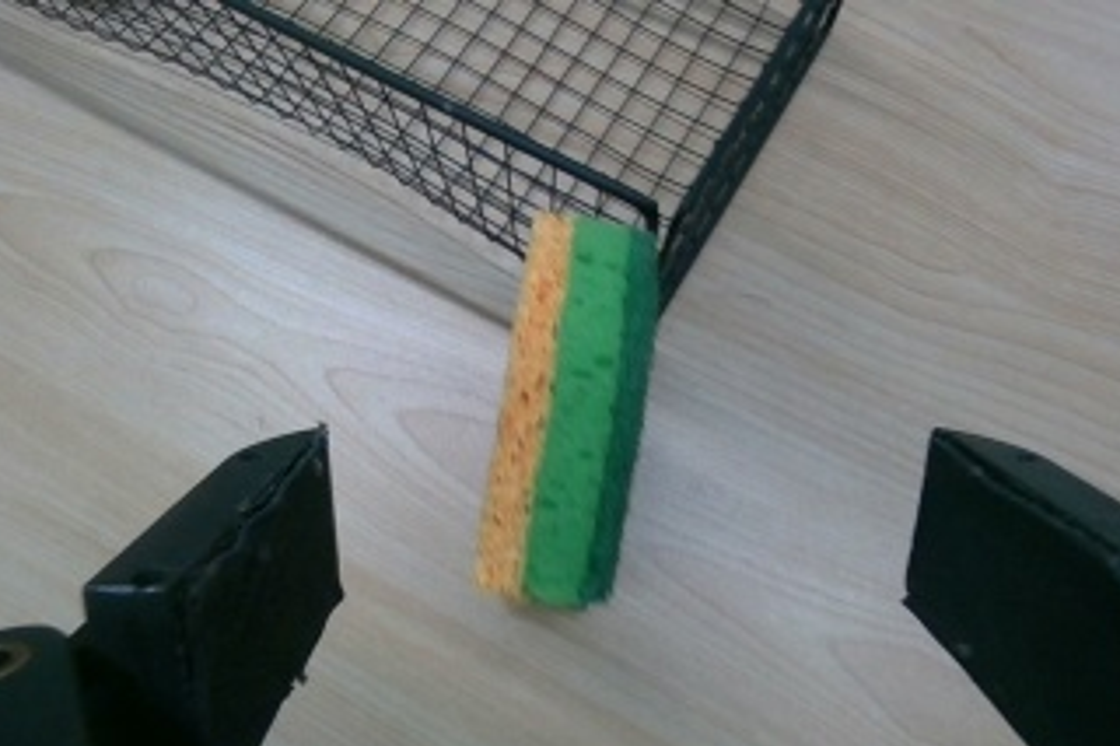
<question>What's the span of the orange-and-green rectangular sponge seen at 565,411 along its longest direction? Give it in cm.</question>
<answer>Maybe 7.7 centimeters.</answer>
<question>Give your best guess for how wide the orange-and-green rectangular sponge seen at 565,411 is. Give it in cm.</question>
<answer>I'd say 2.7 centimeters.</answer>
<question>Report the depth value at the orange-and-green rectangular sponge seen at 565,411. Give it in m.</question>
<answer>Maybe 0.138 meters.</answer>
